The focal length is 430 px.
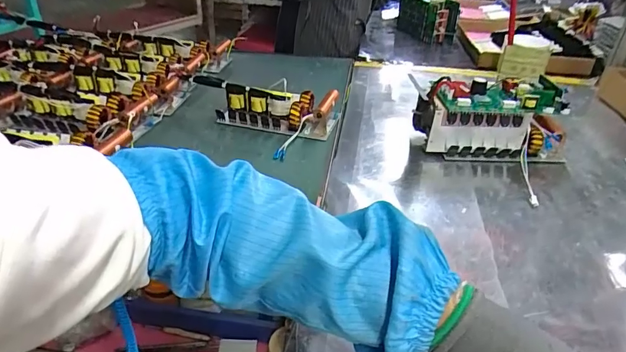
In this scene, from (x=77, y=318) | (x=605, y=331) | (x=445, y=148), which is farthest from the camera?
(x=445, y=148)

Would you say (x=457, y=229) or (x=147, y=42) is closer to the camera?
(x=457, y=229)

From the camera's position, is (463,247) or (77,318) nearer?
(77,318)

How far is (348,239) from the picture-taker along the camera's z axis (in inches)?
12.55

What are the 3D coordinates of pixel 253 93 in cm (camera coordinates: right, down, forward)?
(-11.8, -16.4, 84.9)

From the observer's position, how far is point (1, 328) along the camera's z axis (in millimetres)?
220

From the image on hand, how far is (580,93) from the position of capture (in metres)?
1.133

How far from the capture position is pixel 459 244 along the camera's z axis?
1.870ft

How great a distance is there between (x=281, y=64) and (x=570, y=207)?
0.811m

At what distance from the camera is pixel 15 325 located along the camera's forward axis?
22.7 cm

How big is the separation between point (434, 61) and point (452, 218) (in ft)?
2.721

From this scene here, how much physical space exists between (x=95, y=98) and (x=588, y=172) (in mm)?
904

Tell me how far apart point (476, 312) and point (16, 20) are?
1.397 meters

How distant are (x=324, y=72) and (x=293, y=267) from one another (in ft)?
3.264

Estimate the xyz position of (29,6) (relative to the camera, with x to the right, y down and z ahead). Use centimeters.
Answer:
(-80.0, -47.9, 121.3)

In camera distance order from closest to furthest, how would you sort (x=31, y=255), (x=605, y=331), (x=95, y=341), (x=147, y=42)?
1. (x=31, y=255)
2. (x=605, y=331)
3. (x=95, y=341)
4. (x=147, y=42)

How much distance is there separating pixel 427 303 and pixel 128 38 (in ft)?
3.599

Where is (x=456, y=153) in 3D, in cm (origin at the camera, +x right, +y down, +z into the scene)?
(25.5, -4.0, 76.5)

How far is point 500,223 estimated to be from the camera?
61.2cm

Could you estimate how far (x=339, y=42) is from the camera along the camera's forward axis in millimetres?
1442

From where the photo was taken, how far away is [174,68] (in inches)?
37.84

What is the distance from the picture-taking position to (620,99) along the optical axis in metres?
1.047

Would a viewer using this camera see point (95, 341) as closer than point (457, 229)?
No
